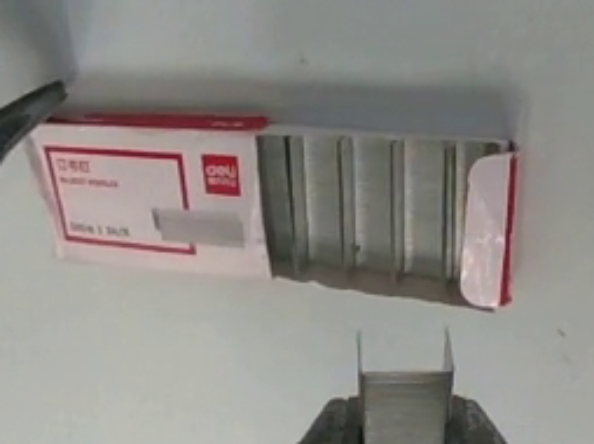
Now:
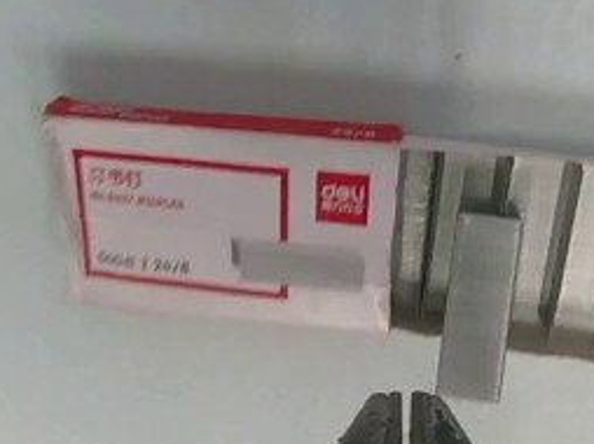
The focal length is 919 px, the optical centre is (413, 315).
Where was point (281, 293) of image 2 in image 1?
[191, 250]
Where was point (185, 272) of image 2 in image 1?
[127, 235]
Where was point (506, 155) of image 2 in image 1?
[343, 135]
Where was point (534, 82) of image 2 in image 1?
[359, 77]
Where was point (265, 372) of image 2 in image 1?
[206, 315]
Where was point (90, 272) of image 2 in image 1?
[67, 237]
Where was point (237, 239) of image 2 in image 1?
[155, 209]
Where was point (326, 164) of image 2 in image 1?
[206, 149]
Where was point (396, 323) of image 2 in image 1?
[276, 272]
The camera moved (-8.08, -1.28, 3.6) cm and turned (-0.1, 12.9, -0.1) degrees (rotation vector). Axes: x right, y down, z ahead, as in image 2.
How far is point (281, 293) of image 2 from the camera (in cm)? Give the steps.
In image 1: (191, 250)
Lens distortion: small
Without the rotation = (191, 250) rotated by (0.1, -12.9, 0.1) degrees = (-45, 242)
Disparity in x = -45 - 281 = -326 px
Pixels from centre = -45 - 413 = -458 px
Depth = (focal length * move right - pixels from centre * move ahead) / disparity = (919 * (-8.08) - (-458) * 3.6) / (-326) = (-7425.52 - (-1648.8)) / (-326) = -5776.72 / (-326) = 17.7 cm
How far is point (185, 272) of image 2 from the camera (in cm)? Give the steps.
In image 1: (127, 235)
Lens distortion: small
Without the rotation = (127, 235) rotated by (0.1, -12.9, 0.1) degrees = (-121, 224)
Disparity in x = -121 - 185 = -306 px
Pixels from centre = -121 - 413 = -534 px
Depth = (focal length * move right - pixels from centre * move ahead) / disparity = (919 * (-8.08) - (-534) * 3.6) / (-306) = (-7425.52 - (-1922.4)) / (-306) = -5503.12 / (-306) = 18.0 cm
